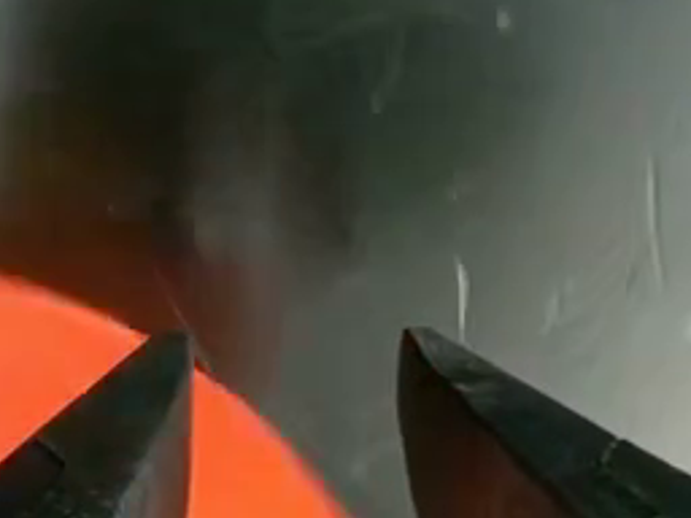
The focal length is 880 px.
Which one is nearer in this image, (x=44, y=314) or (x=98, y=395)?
(x=98, y=395)

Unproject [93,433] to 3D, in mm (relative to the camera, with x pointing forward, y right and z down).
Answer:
(75, -22, 15)

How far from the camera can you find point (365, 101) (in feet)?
0.400

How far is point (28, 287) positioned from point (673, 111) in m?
0.096

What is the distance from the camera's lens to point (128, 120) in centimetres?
11.6

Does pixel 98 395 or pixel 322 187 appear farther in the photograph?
pixel 322 187

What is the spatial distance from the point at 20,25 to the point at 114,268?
3.6 cm

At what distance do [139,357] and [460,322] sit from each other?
6.0 centimetres

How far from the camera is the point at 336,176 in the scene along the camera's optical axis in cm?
12.5

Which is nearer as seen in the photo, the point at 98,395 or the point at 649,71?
the point at 98,395

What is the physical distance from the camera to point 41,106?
4.46 inches

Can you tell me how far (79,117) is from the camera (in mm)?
115

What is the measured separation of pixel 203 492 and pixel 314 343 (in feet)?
0.102

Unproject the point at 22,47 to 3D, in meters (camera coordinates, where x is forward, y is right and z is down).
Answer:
(0.110, -0.042, -0.028)

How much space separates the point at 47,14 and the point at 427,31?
50 mm

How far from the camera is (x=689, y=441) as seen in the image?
155mm

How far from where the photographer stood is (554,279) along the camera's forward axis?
0.138 meters

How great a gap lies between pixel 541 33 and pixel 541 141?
15mm

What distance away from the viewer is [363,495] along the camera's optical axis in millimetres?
147

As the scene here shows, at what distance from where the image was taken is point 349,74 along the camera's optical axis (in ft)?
0.393

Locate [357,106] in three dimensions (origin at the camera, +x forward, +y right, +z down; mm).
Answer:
(122, 1, -21)
